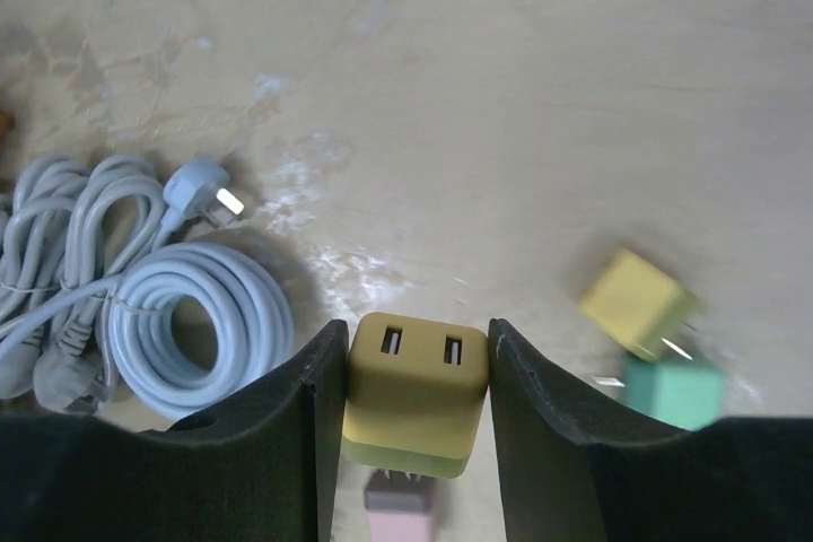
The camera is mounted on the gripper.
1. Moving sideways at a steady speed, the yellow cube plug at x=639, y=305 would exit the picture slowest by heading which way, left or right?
left
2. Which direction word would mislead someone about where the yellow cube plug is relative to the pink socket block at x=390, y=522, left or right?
left
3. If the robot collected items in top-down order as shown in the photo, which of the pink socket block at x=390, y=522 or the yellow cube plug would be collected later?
the pink socket block
